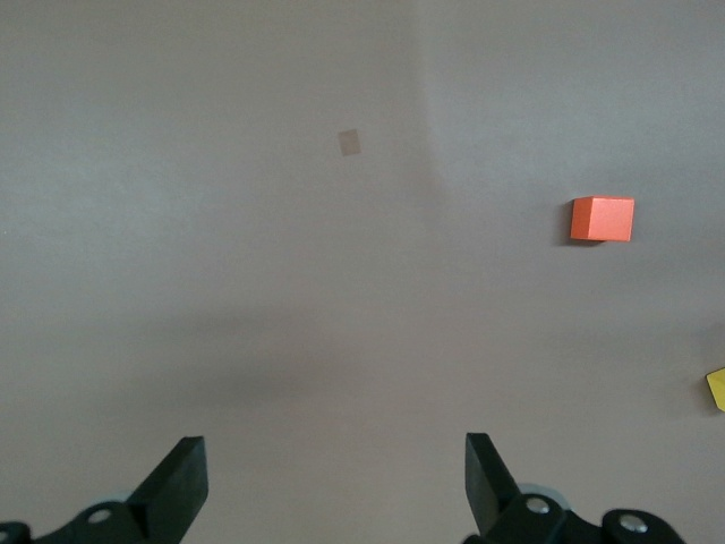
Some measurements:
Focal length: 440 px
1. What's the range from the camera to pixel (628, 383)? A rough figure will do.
As far as I can tell, pixel (628, 383) is 0.57 m from the camera.
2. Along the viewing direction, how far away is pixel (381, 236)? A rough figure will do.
Pixel (381, 236) is at a depth of 0.55 m.
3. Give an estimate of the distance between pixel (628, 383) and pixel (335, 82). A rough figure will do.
The straight-line distance between pixel (628, 383) and pixel (335, 82) is 0.53 m.
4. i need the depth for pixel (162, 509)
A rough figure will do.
The distance between the lens and pixel (162, 509) is 0.12 m.
